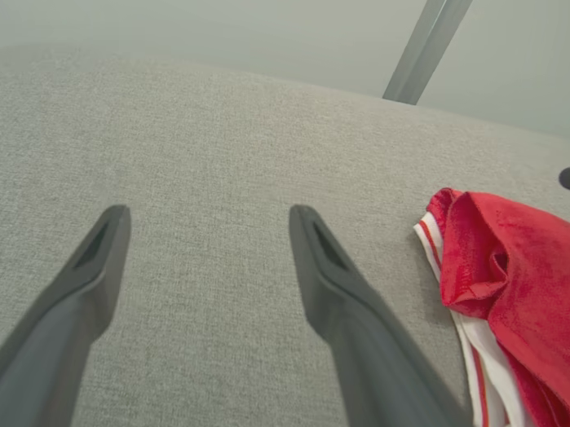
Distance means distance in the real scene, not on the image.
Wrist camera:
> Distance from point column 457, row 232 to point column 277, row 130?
~6.5in
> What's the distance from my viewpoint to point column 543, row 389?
~8.4in
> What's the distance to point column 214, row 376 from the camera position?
~7.2in
